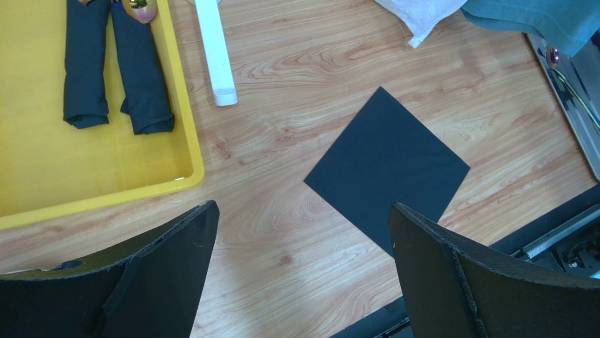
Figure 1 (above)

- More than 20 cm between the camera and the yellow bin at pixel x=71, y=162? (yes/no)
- Yes
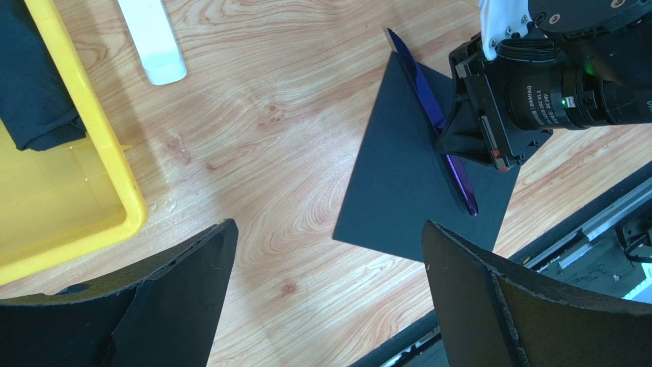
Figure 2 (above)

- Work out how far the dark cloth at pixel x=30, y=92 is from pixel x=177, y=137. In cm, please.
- 9.9 cm
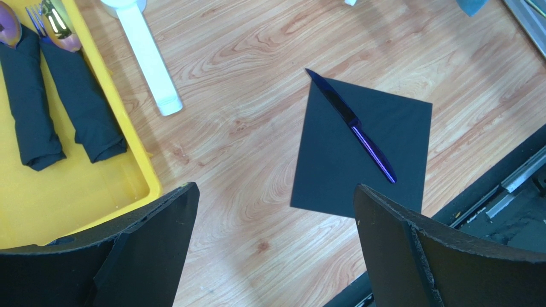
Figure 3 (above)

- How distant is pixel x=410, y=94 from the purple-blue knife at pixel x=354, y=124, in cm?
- 10.9 cm
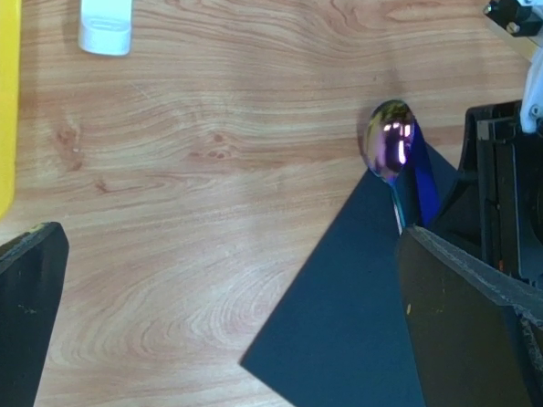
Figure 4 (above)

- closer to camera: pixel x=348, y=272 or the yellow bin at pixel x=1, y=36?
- The yellow bin at pixel x=1, y=36
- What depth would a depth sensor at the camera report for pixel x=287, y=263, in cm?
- 38.6 cm
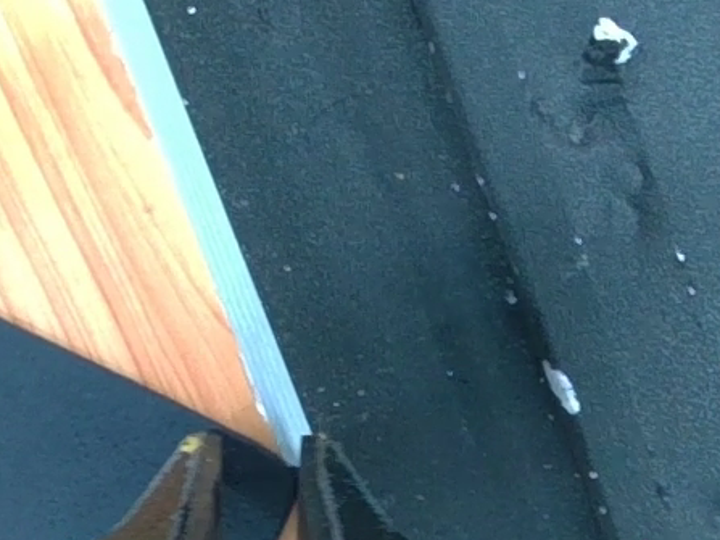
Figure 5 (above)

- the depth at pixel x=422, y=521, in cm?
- 15.0 cm
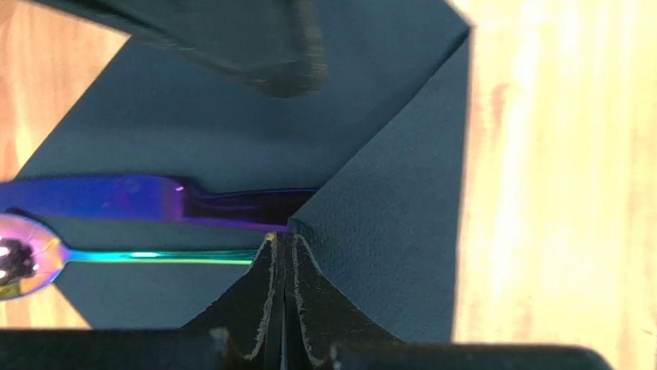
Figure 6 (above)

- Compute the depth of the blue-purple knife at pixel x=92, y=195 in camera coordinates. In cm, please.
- 19.2 cm
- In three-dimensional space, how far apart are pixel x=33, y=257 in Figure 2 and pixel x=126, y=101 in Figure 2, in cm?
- 13.4 cm
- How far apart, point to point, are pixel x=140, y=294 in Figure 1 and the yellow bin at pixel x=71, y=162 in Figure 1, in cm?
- 37.2 cm
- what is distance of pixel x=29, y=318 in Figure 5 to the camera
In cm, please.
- 15.1 cm
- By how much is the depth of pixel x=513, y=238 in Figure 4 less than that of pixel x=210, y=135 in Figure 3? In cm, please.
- 9.4 cm
